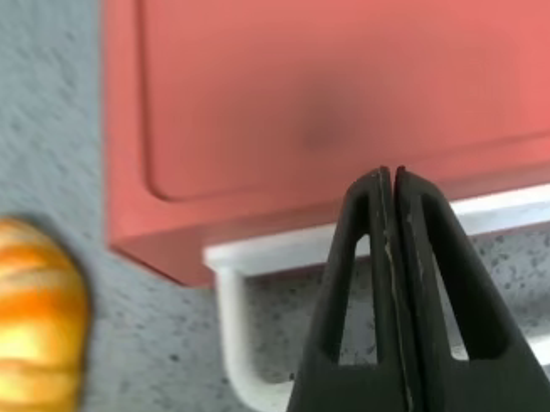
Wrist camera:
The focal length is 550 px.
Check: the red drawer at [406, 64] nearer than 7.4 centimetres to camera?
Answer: no
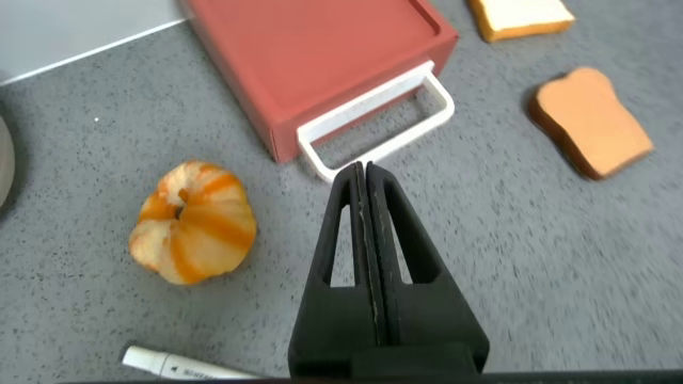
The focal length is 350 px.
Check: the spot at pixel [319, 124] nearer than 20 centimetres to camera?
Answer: no
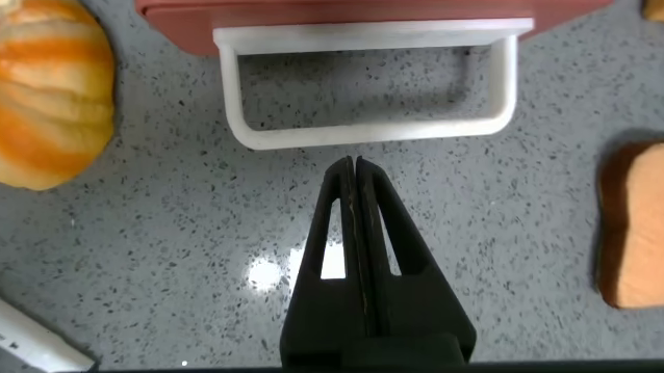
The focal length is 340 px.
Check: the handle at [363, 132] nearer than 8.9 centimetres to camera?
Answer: no
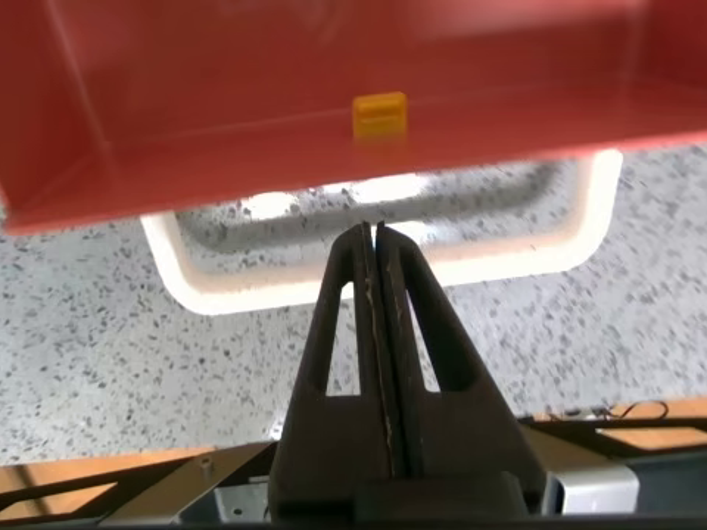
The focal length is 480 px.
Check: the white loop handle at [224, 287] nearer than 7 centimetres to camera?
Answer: no
